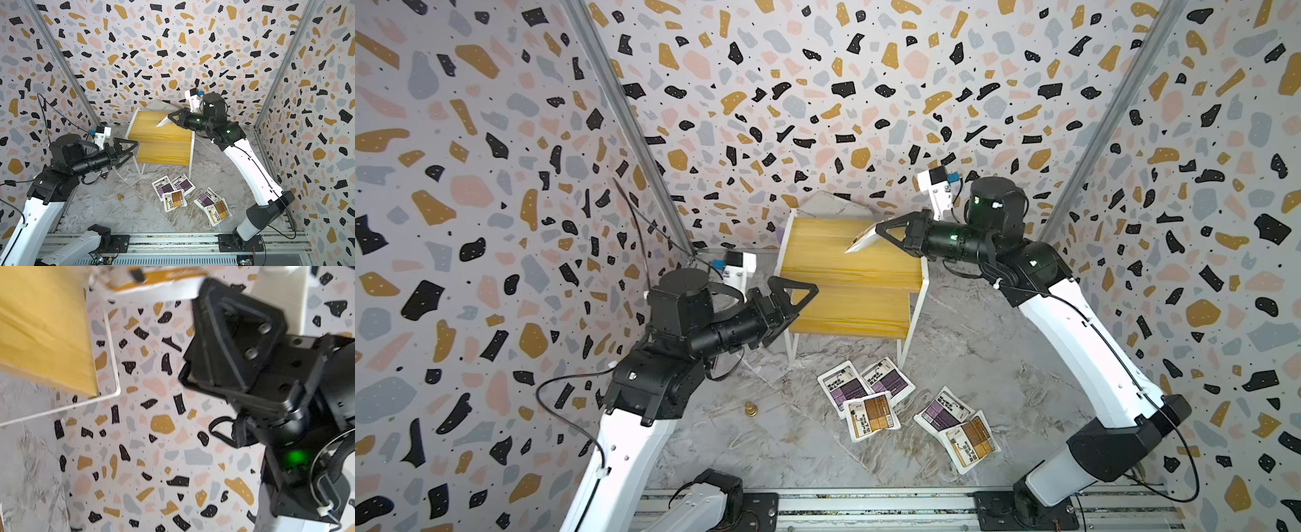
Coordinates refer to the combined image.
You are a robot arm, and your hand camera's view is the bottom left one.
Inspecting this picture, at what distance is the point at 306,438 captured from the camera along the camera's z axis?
34.0cm

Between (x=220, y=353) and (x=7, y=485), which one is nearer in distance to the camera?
(x=220, y=353)

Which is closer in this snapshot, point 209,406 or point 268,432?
point 268,432

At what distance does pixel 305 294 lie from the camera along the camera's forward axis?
27.3 centimetres

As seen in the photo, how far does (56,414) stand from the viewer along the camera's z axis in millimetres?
868

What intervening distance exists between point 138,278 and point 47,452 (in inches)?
27.27

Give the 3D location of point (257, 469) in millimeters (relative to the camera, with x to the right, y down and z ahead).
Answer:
(174, 158, 826)

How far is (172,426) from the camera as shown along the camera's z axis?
33.52 inches

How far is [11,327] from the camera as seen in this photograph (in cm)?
18.1

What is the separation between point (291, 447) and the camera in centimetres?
34.5

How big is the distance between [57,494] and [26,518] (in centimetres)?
14.2

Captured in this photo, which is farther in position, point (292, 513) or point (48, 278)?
point (292, 513)

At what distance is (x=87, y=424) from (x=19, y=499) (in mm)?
314

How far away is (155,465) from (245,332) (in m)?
0.650

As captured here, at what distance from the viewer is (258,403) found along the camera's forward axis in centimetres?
24.0

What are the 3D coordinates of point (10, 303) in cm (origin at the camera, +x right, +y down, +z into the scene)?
(-11.6, -6.4, 18.5)

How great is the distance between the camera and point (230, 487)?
83.0cm
